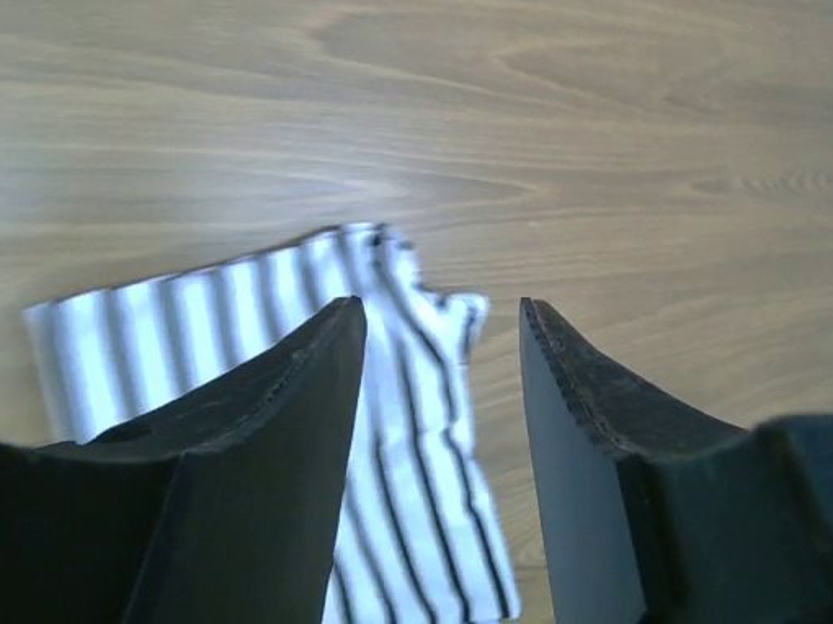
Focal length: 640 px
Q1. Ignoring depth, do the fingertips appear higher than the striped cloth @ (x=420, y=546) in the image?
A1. yes

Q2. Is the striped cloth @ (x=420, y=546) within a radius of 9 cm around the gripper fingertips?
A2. no

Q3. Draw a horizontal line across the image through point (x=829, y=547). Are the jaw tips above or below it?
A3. above

